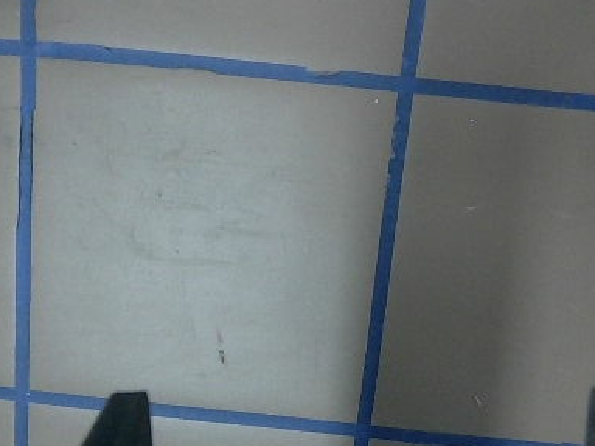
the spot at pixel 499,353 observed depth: 18.7 inches
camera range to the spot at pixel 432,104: 17.9 inches
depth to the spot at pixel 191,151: 18.3 inches
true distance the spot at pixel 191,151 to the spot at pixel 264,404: 6.9 inches
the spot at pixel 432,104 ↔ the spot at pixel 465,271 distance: 4.3 inches
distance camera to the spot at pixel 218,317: 18.9 inches
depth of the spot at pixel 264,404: 19.1 inches
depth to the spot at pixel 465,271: 18.4 inches
